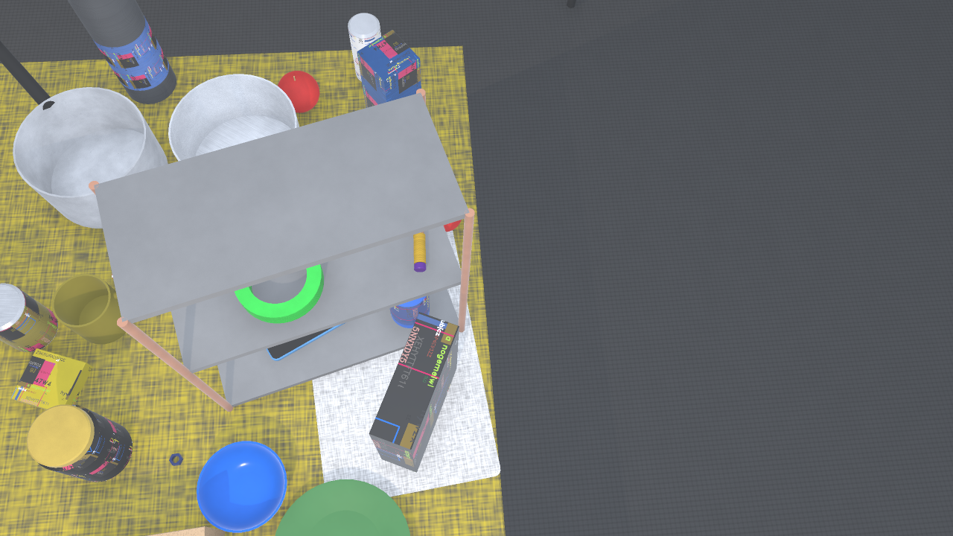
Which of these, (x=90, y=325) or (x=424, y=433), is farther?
(x=90, y=325)

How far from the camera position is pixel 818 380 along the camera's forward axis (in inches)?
80.38

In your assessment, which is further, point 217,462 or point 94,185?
point 217,462

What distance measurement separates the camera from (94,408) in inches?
44.91

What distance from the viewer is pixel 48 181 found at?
4.148ft

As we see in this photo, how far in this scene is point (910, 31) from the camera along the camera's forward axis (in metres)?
2.51

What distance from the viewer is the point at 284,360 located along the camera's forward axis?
116.8 cm

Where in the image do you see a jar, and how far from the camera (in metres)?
(79, 443), 0.982 metres

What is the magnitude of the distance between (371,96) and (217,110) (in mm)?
274

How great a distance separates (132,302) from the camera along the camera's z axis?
77.2 centimetres

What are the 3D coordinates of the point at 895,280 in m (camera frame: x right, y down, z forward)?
(1.193, 0.035, 2.164)

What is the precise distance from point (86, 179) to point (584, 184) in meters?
1.37

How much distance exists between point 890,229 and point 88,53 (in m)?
2.48

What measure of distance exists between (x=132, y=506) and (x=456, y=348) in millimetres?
520

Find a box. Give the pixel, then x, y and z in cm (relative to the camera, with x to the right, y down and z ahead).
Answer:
[389,70], at (-13.5, -30.4, 116.9)

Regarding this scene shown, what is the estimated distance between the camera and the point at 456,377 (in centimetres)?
118.0

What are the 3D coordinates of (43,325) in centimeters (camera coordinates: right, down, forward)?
(-65.0, 8.7, 114.0)

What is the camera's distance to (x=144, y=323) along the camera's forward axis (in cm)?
119.4

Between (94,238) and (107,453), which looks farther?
(94,238)
